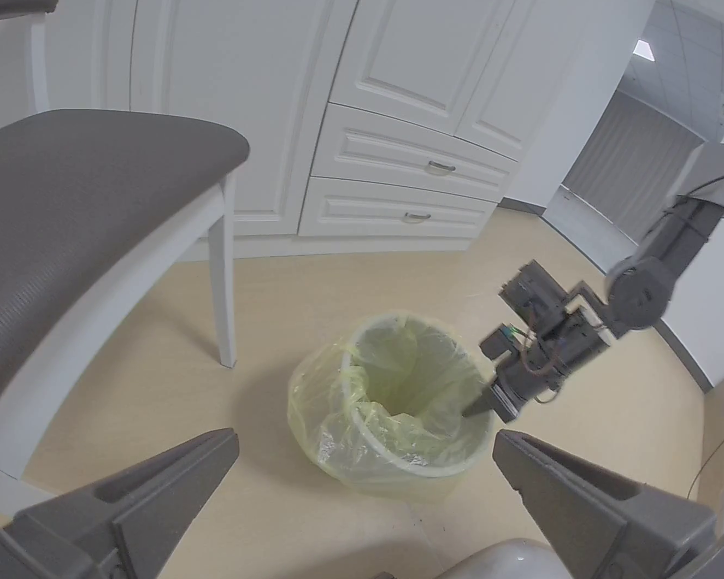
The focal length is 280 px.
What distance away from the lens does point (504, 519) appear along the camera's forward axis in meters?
0.439

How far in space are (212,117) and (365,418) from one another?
603 millimetres

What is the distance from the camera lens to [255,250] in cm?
77.5

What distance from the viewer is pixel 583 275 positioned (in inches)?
64.52

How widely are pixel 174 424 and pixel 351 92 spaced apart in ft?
2.484

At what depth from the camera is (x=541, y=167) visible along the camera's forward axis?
1910 millimetres

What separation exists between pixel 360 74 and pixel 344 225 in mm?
416

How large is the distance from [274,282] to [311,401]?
488 mm

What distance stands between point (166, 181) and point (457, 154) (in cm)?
83.9

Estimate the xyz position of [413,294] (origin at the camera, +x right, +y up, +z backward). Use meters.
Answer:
(0.163, -0.016, -0.889)

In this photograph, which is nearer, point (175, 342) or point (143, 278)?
point (143, 278)

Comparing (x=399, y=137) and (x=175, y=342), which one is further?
(x=399, y=137)

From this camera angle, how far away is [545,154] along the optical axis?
6.006ft

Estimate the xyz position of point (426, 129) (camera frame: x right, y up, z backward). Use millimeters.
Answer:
(173, 435, -697)

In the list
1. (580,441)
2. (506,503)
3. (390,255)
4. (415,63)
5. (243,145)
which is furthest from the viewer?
(390,255)

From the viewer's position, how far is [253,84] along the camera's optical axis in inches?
18.40

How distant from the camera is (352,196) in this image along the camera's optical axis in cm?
77.0

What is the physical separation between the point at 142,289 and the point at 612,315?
403mm

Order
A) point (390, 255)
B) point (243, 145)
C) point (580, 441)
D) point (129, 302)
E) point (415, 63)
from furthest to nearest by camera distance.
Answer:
1. point (390, 255)
2. point (580, 441)
3. point (415, 63)
4. point (243, 145)
5. point (129, 302)

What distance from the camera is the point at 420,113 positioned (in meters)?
0.658

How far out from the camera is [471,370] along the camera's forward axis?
0.381 metres

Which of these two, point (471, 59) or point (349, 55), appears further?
point (471, 59)

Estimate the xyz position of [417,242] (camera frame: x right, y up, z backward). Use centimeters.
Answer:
(20.5, 17.7, -103.6)
